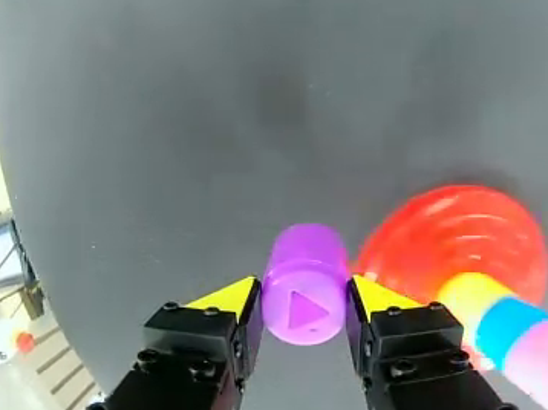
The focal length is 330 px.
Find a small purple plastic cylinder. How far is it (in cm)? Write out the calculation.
Position in the image: (305, 271)
Endpoints: (262, 284), (345, 284)
Apparent size = 345 − 262 = 83 px
True size ≈ 2.8 cm
Depth = focal length × true size ÷ apparent size = 330 × 2.8 ÷ 83 = 11.1 cm
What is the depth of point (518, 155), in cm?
23.4
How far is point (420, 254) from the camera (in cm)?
20.4
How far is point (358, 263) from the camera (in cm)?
21.9
